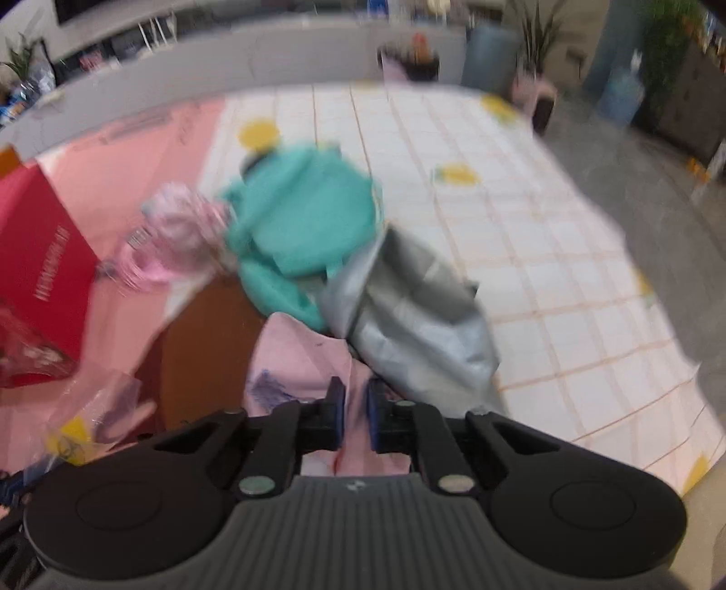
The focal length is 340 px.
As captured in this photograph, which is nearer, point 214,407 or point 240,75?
point 214,407

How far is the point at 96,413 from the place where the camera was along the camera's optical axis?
0.166 metres

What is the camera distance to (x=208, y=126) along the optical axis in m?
0.336

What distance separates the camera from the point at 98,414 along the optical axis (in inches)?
6.54

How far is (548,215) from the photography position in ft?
0.900

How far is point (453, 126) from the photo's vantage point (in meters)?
0.352

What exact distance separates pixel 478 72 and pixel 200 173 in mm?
1417

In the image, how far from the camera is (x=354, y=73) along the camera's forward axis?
1.269 metres

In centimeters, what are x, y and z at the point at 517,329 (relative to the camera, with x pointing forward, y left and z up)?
(21.3, -10.7, -1.5)

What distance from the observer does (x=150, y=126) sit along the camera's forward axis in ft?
1.124

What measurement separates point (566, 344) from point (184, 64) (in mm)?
1669

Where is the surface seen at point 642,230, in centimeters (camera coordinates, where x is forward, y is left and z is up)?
(92.6, -106.1, 29.0)

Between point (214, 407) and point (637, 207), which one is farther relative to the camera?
point (637, 207)

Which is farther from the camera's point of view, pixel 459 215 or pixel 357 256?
pixel 459 215

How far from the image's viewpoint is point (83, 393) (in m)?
0.172

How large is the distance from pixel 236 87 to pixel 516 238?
4.980ft

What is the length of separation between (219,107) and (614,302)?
489mm
